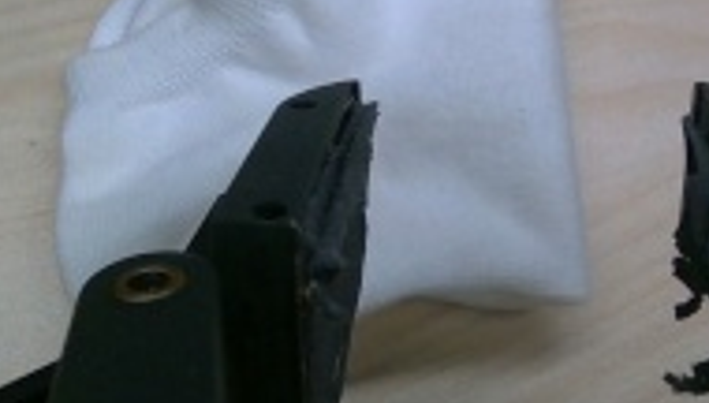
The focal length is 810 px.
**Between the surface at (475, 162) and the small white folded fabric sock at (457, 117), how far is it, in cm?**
0.8 centimeters

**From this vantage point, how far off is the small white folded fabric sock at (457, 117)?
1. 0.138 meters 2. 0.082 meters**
1

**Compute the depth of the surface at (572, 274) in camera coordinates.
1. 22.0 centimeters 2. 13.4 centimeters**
2

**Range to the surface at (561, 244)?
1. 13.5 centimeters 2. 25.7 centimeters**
1

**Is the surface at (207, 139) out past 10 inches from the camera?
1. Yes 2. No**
2

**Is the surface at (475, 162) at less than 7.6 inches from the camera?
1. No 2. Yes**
2

